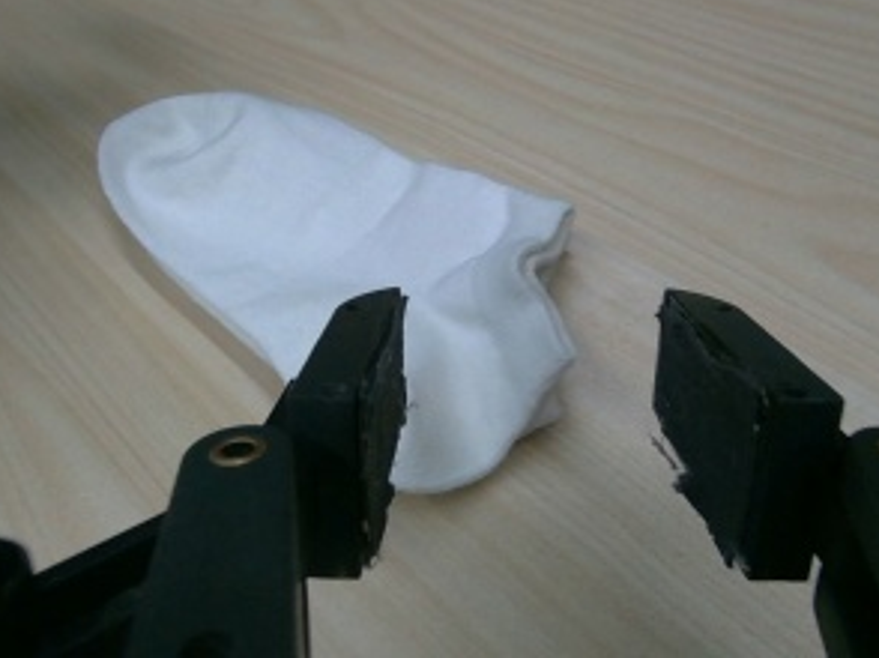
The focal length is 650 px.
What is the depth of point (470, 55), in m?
0.251
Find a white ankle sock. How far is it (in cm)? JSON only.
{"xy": [282, 213], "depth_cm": 20.3}
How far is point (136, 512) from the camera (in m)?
0.167
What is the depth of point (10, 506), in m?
0.173
